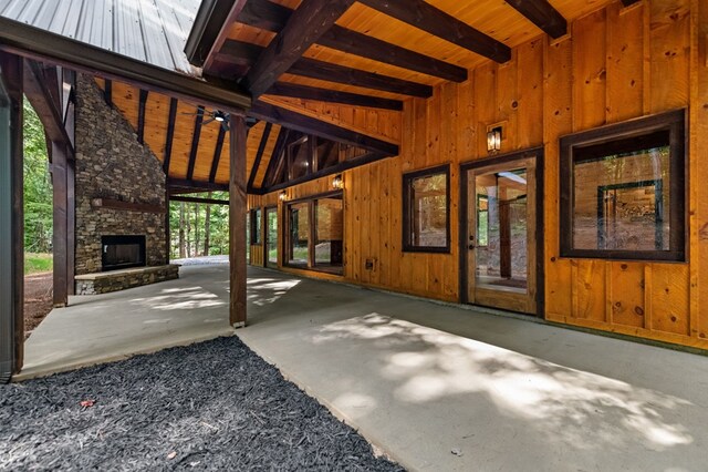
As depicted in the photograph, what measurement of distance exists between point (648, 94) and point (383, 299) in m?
3.98

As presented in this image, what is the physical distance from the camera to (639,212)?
295 cm

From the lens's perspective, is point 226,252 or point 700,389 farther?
point 226,252

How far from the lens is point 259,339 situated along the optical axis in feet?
9.77

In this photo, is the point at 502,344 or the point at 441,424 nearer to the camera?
the point at 441,424

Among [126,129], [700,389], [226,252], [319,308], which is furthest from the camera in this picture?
[226,252]

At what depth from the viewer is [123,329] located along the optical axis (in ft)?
10.7

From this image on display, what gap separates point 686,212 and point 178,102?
951cm

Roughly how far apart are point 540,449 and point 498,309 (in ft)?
9.10

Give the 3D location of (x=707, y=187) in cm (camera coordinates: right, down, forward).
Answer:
(314, -43, 254)

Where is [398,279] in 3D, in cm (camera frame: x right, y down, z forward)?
(83, 81, 526)

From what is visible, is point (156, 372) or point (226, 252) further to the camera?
point (226, 252)

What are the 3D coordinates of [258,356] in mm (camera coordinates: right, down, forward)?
(-868, 1089, 2588)

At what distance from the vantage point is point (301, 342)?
2.87 metres

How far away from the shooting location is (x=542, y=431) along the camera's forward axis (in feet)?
4.99

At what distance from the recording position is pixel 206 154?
8.92 m

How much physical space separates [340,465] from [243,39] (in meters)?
3.55

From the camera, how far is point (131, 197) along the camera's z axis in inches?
283

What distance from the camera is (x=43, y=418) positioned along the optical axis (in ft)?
5.71

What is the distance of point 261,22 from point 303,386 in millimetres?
3019

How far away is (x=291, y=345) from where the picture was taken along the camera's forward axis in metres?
2.81

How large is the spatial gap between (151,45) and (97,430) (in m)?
3.40

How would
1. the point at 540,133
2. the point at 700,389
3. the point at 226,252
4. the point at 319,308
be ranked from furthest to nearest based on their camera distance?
the point at 226,252, the point at 319,308, the point at 540,133, the point at 700,389
